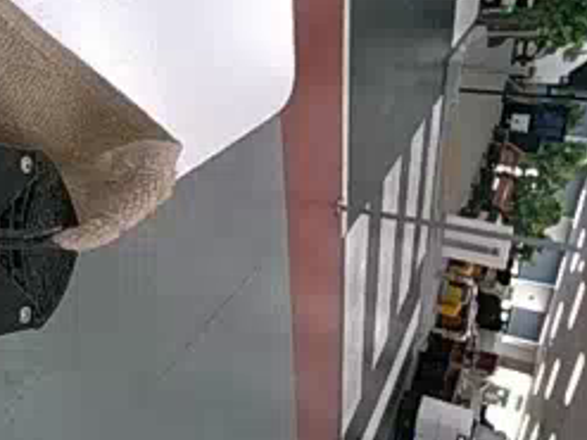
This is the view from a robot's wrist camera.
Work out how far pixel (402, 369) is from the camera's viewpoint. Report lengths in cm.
769.3
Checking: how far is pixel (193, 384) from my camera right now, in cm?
208.3
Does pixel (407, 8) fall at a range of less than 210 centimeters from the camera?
No.
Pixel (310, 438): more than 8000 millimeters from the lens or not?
No.
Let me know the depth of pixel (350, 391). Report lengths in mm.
4830
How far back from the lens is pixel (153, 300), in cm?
172.4
